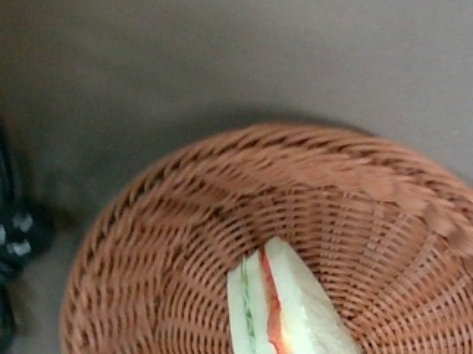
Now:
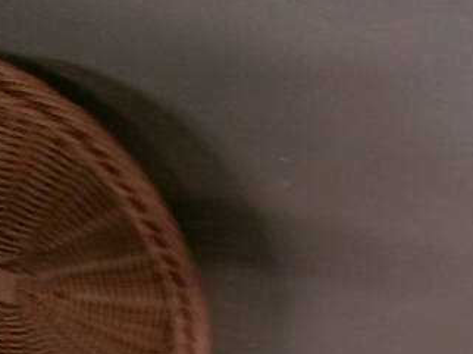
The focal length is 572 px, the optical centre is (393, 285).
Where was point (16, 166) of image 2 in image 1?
[387, 259]
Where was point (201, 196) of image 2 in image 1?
out of view
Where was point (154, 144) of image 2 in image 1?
out of view
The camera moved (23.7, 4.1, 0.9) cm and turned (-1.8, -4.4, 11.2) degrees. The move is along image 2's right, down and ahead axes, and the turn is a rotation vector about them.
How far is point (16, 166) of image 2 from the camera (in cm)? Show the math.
Same point in image 1: (387, 259)
Lens distortion: small
Corrected for the turn = (387, 259) rotated by (1.8, 4.4, -11.2) degrees = (424, 238)
Parallax in x = 424 − 16 = 408 px
Pixels from centre = 424 − 393 = 31 px
Depth = (focal length × move right − pixels from centre × move ahead) ÷ parallax = (572 × 23.7 − 31 × 0.9) ÷ 408 = (13556.4 − 27.9) ÷ 408 = 13528.5 ÷ 408 = 33.2 cm
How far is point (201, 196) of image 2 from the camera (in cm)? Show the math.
Same point in image 1: out of view, so can't triangulate
Depth ≈ 34.5 cm
